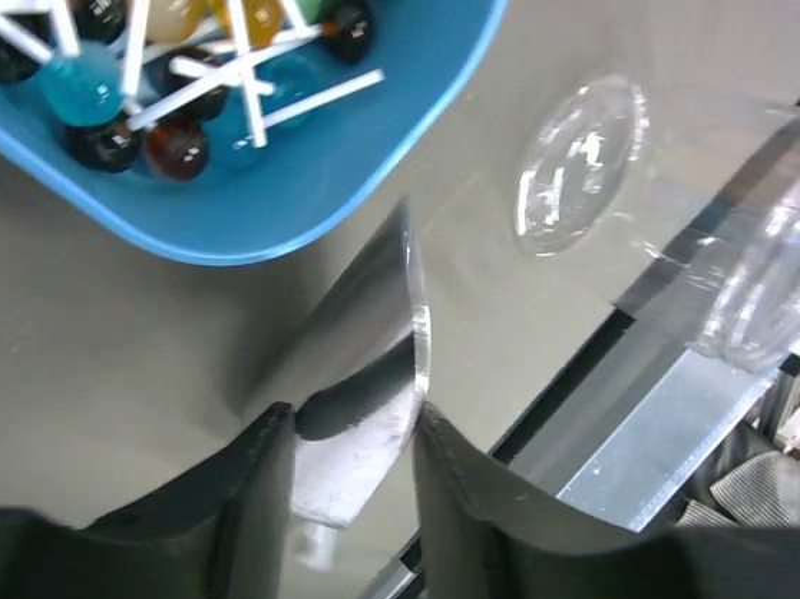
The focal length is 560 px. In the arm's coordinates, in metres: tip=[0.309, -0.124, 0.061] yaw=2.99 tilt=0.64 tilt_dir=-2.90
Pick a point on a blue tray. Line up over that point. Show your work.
Blue tray: pixel (250, 215)
Spot straight below the gripper: (352, 417)
Gap right in the image ≈ -0.016 m
Gap up in the image ≈ 0.055 m
Image right, in the arm's axes = (cos(yaw), sin(yaw)) = (cos(2.99), sin(2.99)) = (-0.989, 0.151)
Image up, in the arm's axes = (-sin(yaw), cos(yaw)) = (-0.151, -0.989)
Move = gap right * image right + gap up * image up = -0.016 * (-0.989, 0.151) + 0.055 * (-0.151, -0.989) = (0.008, -0.057) m
New position = tip + move = (0.309, -0.124) + (0.008, -0.057) = (0.317, -0.181) m
Distance to move = sqrt(0.008^2 + (-0.057)^2) = 0.058 m
Already lined up (within 0.02 m)? 0.058 >= 0.02, so no
